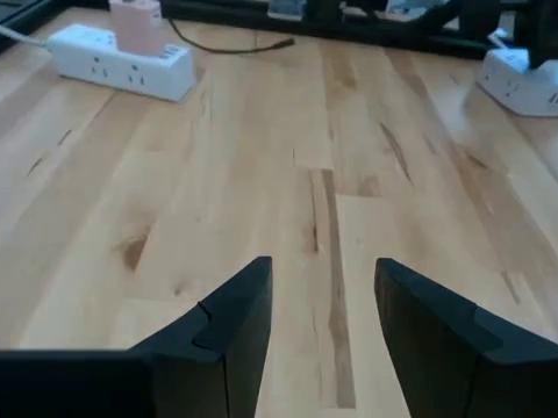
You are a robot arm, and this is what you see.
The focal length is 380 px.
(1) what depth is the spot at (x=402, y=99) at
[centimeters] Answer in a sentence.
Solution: From the lens, the spot at (x=402, y=99) is about 44.8 centimeters away.
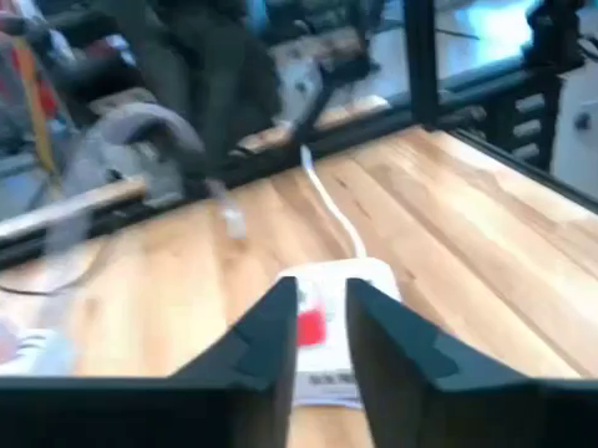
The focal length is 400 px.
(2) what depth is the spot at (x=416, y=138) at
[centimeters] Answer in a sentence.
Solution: From the lens, the spot at (x=416, y=138) is about 59.9 centimeters away.
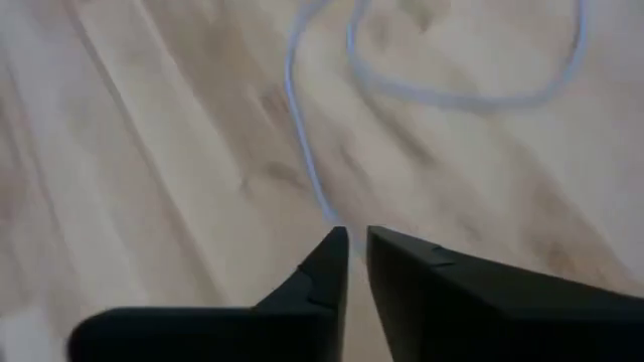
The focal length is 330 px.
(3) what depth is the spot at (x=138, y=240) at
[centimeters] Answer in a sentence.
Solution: From the lens, the spot at (x=138, y=240) is about 20.1 centimeters away.
